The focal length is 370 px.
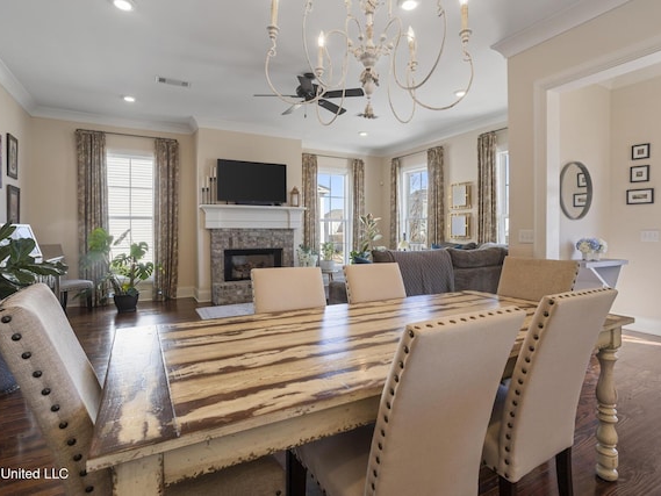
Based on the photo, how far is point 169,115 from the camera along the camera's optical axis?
5.48m

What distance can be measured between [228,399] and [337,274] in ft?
20.4

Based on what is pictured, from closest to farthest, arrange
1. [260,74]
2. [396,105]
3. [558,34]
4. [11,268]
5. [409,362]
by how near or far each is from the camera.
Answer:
[409,362]
[11,268]
[558,34]
[260,74]
[396,105]

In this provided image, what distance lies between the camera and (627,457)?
5.89ft

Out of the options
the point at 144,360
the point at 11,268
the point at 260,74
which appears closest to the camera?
the point at 144,360

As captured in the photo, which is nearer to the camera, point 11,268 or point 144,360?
point 144,360

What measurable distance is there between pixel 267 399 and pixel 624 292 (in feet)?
15.1

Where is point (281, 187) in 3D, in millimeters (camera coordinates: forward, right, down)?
(6261, -815, -1014)

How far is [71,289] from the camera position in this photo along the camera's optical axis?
452 cm

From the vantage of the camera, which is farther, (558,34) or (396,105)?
(396,105)

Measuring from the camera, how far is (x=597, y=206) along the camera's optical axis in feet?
13.2

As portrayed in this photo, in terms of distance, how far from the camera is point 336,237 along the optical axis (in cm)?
753

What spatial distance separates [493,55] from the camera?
357 centimetres

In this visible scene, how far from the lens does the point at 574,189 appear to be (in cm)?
381

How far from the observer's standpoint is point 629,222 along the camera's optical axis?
3.95 metres

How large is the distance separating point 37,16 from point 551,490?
4.59 meters

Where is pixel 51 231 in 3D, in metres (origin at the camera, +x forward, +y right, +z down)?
(5.31, -3.92, -0.23)

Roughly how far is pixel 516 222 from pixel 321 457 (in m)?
2.88

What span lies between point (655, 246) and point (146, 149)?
670 centimetres

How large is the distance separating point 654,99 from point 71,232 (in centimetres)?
737

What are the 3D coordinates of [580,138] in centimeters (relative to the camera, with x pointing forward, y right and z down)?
(385, 263, -115)

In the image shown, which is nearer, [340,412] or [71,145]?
[340,412]

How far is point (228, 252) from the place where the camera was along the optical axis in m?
6.02
